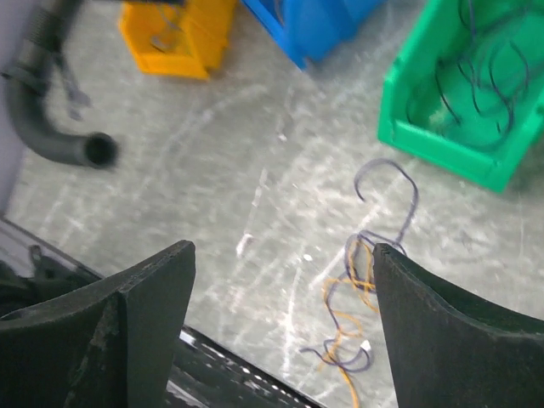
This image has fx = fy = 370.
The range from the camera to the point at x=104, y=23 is 63.2 cm.
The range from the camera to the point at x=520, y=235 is 30.5 cm.
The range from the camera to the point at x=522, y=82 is 31.5 cm.
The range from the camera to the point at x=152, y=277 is 10.7 cm.
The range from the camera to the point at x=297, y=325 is 39.6 cm.
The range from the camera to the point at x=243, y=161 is 45.7 cm.
